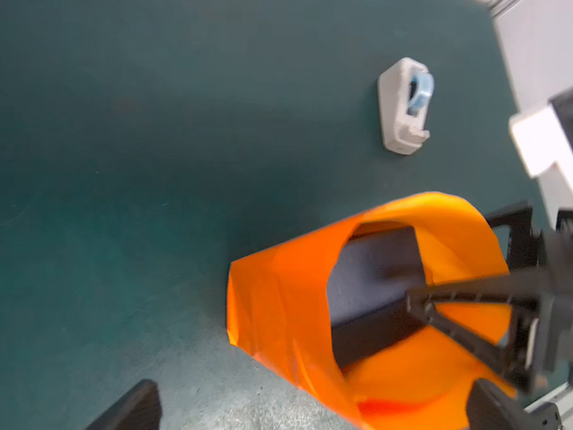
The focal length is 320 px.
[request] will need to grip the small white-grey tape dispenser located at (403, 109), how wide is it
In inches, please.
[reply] 2.7 in.
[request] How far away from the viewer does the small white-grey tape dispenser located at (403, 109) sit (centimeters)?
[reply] 43.7 cm.
